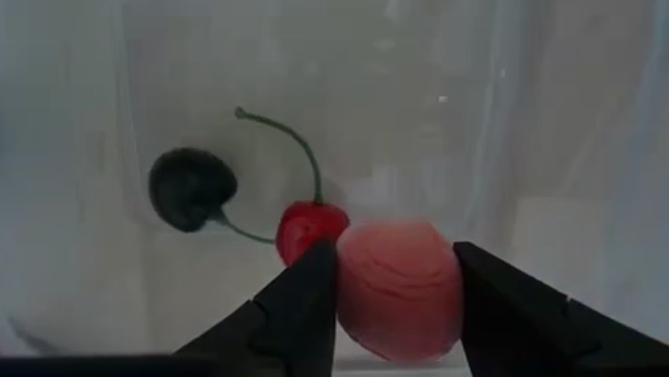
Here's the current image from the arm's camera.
Input: What depth does the camera see the surface at (x=264, y=13) at? No need to be exact.
Output: Approximately 15 centimetres
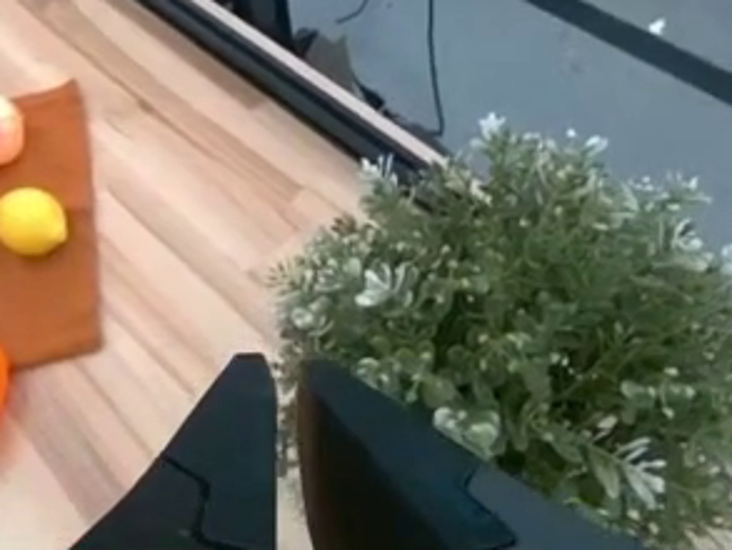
Input: What depth does the camera see the surface at (x=166, y=398) at? No need to be exact.
Output: Approximately 47 centimetres
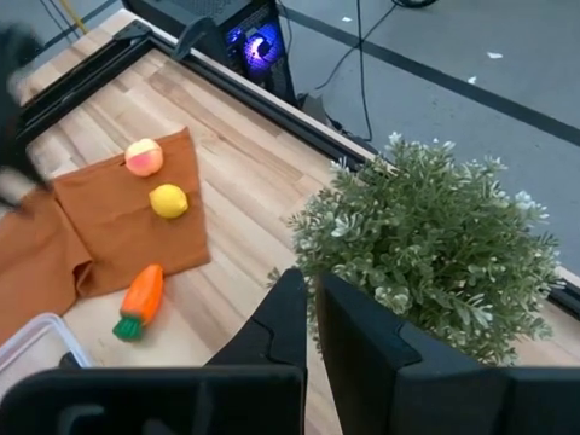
Input: What depth does the camera see the surface at (x=323, y=296) at? No need to be exact.
Output: Approximately 9 centimetres
